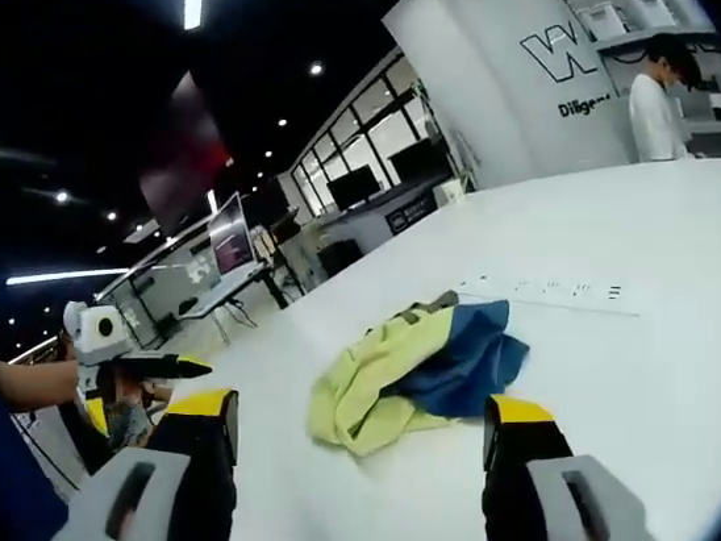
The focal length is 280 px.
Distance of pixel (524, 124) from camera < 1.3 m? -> no
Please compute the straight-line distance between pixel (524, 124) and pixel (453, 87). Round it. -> Roughly 0.7 m.
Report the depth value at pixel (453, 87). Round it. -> Depth: 2.0 m.
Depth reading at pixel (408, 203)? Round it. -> That's 2.4 m.
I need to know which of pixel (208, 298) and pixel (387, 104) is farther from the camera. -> Pixel (387, 104) is more distant.
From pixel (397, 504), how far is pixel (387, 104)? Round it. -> Somewhere around 4.2 m.
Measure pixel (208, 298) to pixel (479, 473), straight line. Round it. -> Best guess: 0.9 m.
